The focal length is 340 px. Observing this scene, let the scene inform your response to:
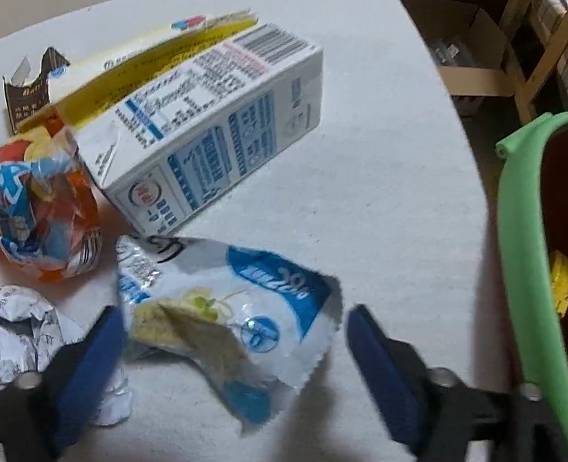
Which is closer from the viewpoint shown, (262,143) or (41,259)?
(41,259)

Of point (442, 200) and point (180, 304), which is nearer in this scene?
point (180, 304)

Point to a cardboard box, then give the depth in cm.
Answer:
[461,33], 62.5 cm

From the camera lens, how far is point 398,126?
0.599 ft

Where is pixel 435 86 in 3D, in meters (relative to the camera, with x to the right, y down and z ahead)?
(0.104, -0.094, 0.197)

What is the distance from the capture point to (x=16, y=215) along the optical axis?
87 mm

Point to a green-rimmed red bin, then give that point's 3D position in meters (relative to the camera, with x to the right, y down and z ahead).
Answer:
(520, 260), at (0.107, 0.014, 0.126)

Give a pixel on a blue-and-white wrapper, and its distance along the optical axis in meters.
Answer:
[227,310], 0.110 meters

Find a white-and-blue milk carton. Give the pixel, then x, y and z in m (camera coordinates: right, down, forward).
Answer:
[227, 133], at (-0.022, -0.040, 0.133)

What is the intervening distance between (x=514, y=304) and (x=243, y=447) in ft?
0.431

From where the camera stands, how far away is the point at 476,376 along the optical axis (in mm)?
132

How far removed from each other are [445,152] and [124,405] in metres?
0.209

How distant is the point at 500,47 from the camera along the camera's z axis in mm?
542

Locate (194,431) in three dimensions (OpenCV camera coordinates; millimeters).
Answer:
(-35, 87, 125)

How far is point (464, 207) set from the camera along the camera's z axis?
0.164 meters

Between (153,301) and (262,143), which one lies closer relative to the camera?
(153,301)

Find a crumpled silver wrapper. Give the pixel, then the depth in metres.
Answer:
(0, 338), 0.093 metres

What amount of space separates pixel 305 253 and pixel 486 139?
789mm

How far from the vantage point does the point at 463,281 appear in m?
0.149

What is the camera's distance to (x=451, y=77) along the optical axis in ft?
1.817

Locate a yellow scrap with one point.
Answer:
(564, 283)

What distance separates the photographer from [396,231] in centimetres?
15.9

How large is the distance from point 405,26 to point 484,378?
24.3cm
